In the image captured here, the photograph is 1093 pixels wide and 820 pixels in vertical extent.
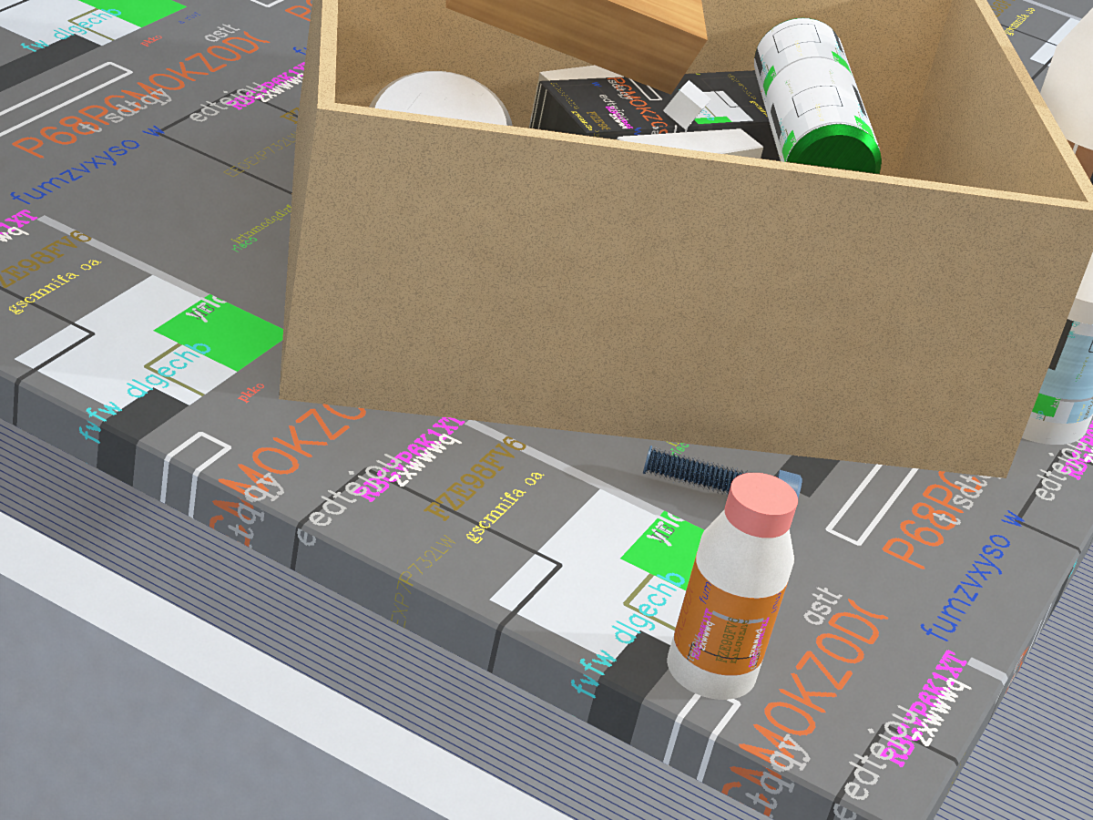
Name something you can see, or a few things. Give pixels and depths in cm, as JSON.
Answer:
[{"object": "cube", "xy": [687, 105], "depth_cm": 118.7}]

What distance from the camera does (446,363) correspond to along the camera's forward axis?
42.48 inches

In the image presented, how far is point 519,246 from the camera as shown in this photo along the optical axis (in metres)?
1.041

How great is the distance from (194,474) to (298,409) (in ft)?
0.259

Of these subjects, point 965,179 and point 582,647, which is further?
point 965,179

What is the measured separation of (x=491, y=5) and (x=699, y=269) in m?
0.228

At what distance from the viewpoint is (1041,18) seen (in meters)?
1.719

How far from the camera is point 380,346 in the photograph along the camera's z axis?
3.511 ft

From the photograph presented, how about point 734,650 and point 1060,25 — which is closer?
point 734,650

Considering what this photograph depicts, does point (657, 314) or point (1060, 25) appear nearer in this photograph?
point (657, 314)

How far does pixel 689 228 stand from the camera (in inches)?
41.02

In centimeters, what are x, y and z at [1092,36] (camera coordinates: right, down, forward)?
(30.0, -20.5, 114.7)

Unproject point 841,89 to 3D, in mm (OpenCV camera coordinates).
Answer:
(164, -178, 1158)

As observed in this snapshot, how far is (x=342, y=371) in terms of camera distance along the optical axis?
3.535ft

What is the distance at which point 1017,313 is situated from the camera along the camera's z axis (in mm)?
1085

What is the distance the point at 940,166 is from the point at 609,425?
12.50 inches

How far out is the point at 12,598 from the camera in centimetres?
56.4

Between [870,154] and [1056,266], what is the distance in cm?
12.4
